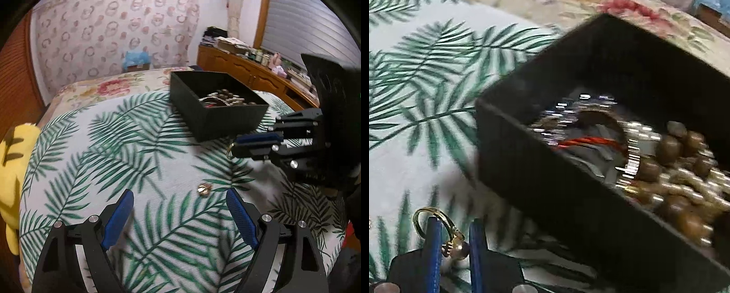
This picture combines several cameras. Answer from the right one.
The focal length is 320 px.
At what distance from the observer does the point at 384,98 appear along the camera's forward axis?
0.200 metres

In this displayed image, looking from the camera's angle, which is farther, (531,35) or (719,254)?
(531,35)

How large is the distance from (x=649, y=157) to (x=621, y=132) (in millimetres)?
21

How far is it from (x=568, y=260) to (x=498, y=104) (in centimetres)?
8.0

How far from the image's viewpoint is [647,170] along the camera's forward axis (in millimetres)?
164

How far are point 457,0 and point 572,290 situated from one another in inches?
11.48

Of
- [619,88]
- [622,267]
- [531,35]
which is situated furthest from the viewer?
[531,35]

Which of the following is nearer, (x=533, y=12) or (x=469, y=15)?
(x=469, y=15)

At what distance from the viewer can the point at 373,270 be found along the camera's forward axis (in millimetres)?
125

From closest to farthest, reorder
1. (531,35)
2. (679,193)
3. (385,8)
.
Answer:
(679,193) < (531,35) < (385,8)

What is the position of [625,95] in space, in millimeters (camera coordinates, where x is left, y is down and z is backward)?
(-54, -35, -221)

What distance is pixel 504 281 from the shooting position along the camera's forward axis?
0.280 feet

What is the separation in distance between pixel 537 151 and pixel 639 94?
0.121 m

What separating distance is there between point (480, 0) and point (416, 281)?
0.906 m

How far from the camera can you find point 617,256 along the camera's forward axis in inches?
5.07

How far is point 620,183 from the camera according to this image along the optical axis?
146 mm

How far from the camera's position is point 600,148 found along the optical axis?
0.174 meters

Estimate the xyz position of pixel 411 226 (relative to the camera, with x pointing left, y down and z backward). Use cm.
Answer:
(6.6, 4.0, -14.5)

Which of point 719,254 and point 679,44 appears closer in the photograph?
point 719,254

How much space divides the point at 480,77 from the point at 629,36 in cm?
10.8

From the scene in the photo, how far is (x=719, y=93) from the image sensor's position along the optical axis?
0.184m

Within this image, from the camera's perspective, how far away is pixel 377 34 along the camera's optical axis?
254mm

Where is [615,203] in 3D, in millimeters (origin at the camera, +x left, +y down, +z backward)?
(-24, 19, -111)
